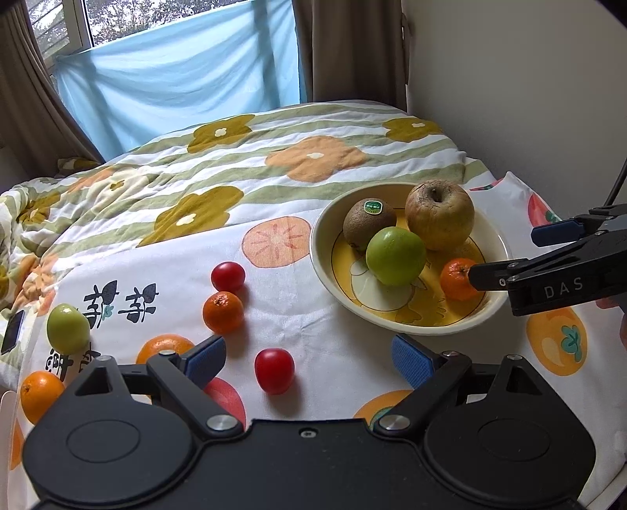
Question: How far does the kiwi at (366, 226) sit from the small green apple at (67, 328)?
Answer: 32.3 centimetres.

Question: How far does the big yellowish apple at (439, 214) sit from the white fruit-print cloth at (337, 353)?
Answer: 15.2 centimetres.

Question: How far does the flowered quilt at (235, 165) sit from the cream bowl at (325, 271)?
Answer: 69.6 centimetres.

